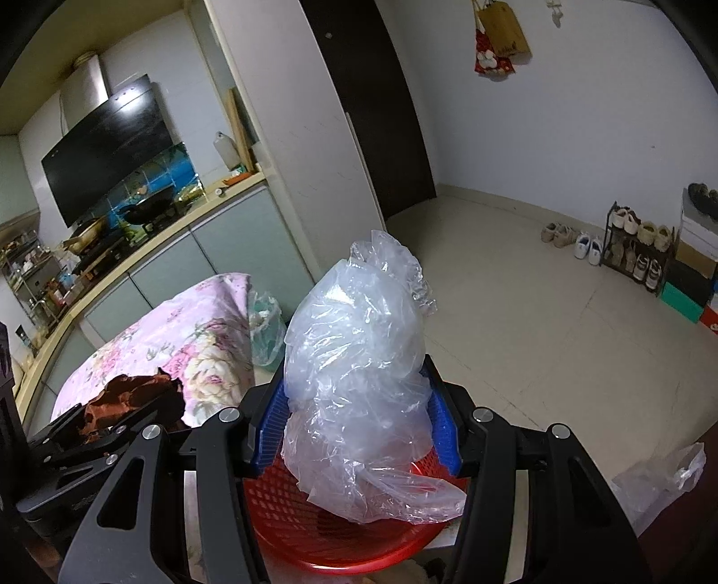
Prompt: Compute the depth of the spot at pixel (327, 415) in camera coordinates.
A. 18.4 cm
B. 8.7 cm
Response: B

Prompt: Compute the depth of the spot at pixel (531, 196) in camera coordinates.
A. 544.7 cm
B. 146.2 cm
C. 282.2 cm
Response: B

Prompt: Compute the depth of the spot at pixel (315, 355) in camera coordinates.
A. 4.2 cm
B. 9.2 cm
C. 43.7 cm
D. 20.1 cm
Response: B

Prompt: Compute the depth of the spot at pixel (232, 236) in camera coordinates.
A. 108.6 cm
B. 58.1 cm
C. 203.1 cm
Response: A

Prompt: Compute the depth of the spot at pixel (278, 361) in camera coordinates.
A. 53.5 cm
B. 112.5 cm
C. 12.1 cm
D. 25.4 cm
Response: B

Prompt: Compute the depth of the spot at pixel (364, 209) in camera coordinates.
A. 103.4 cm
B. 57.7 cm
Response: A

